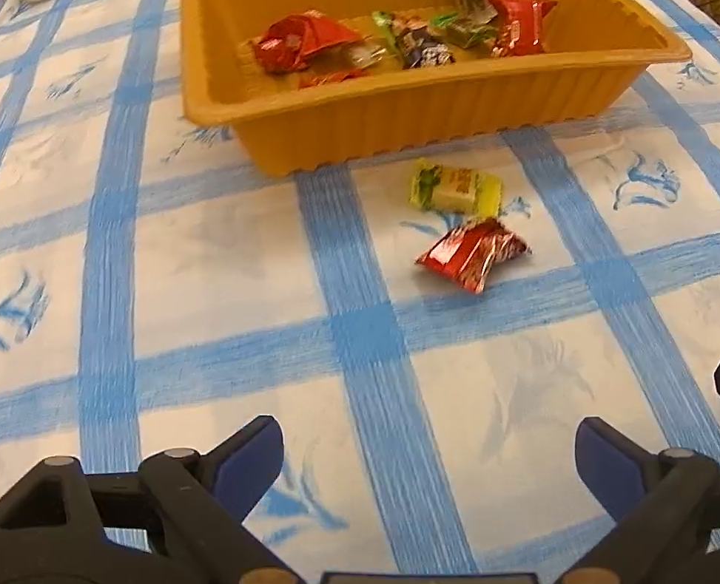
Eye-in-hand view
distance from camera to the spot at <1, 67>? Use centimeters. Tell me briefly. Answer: From the lens, the spot at <1, 67> is about 40cm away.
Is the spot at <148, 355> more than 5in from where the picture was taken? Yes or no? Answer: Yes
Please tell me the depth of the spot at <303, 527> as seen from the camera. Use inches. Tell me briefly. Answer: Looking through the camera, the spot at <303, 527> is about 8in away.
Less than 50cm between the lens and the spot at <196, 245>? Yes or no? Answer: Yes
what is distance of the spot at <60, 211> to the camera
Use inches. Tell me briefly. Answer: The spot at <60, 211> lies at roughly 11in from the camera.
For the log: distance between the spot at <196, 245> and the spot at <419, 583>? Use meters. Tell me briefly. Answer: Measured point to point, the spot at <196, 245> and the spot at <419, 583> are 0.23m apart.
